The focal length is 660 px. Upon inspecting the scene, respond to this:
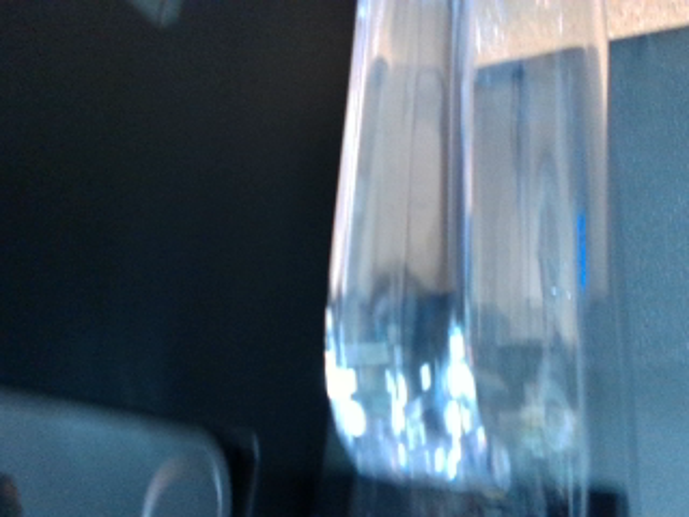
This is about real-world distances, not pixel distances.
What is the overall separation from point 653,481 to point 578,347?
7.4 centimetres

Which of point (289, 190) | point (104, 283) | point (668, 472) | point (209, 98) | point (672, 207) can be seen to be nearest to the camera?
point (104, 283)

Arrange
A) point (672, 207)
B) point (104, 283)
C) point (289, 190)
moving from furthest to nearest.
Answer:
point (672, 207) > point (289, 190) > point (104, 283)

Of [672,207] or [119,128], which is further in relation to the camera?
[672,207]

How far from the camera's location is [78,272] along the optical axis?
0.107 metres

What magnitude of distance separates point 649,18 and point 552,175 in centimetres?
10.7

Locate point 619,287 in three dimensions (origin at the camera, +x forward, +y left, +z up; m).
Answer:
(0.361, -0.144, -0.017)

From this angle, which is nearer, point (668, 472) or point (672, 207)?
point (668, 472)

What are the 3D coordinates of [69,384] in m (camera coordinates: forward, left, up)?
(0.105, 0.045, -0.020)

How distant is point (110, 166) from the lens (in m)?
0.115

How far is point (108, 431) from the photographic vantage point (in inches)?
4.43

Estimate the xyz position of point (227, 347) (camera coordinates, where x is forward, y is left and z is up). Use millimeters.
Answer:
(144, 28, -20)

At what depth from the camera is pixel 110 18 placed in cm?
11.8

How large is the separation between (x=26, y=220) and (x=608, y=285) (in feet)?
1.068

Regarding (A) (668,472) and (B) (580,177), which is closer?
(A) (668,472)

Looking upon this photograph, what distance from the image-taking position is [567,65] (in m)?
0.409

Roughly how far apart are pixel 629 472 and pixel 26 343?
30.9 cm

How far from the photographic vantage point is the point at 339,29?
21.1 centimetres

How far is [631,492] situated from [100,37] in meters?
0.315

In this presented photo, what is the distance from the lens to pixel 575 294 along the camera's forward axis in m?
0.368

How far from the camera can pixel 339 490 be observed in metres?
0.159

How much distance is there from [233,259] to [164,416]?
3.9 cm

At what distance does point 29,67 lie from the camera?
0.101m
